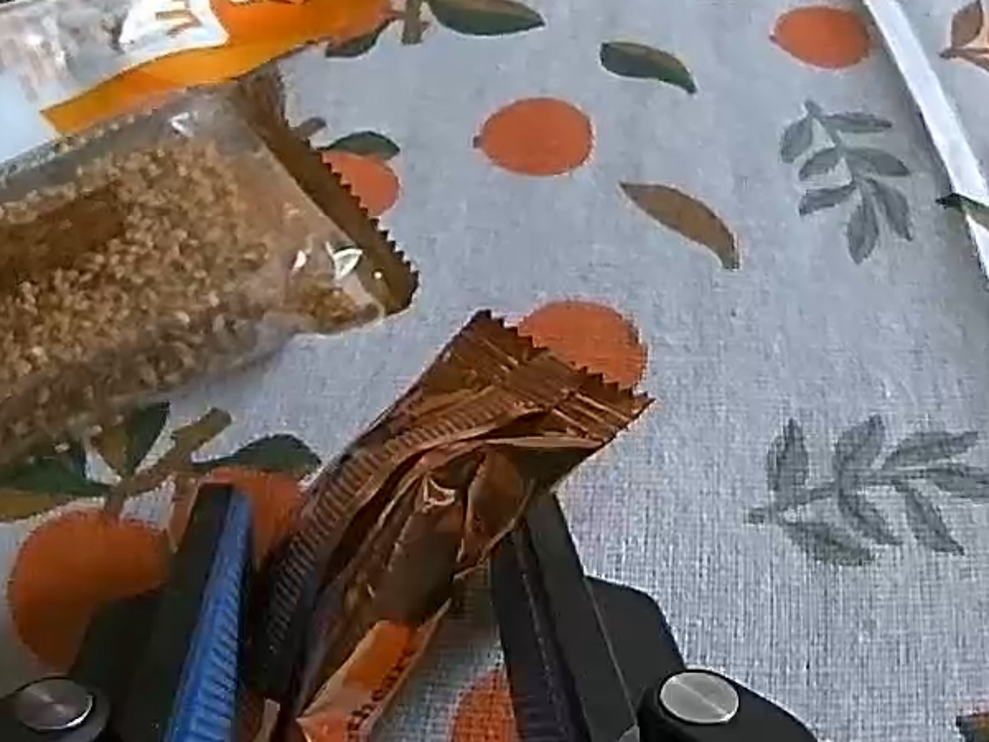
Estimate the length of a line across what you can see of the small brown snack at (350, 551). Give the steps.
Actual size ≈ 2.0 cm
Endpoints: (300, 512), (440, 622)
Size in the image = √((440 - 300)² + (622 - 512)²) = 178 px
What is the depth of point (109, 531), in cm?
13.5
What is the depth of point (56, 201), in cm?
15.3
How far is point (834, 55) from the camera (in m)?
0.18
